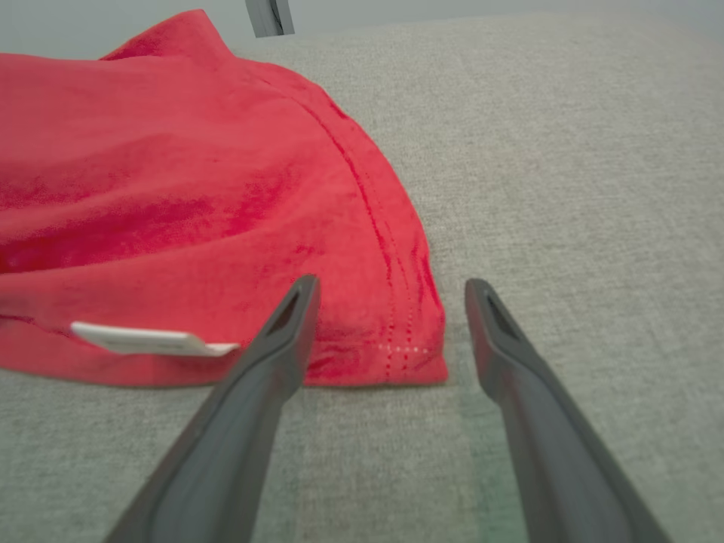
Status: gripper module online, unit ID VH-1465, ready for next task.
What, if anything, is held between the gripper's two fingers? Nothing; the fingers are open.
Determine whether pixel (427, 34) or pixel (610, 162) is closer to the camera. pixel (610, 162)
How far does the white tag seen at (149, 340) lie from the point of view of this shot in inches? Number only. 4.2
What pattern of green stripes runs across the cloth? No green stripes; the cloth is plain red.
How far off is pixel (681, 268) from whoever took this picture in inches? Number only. 4.6
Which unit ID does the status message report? The status message reports unit ID VH-1465.
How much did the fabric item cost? The photo can't tell us what the fabric item cost.
How much extra distance from the camera does pixel (157, 120) have compared with pixel (8, 174) in inches? Number only. 1.5
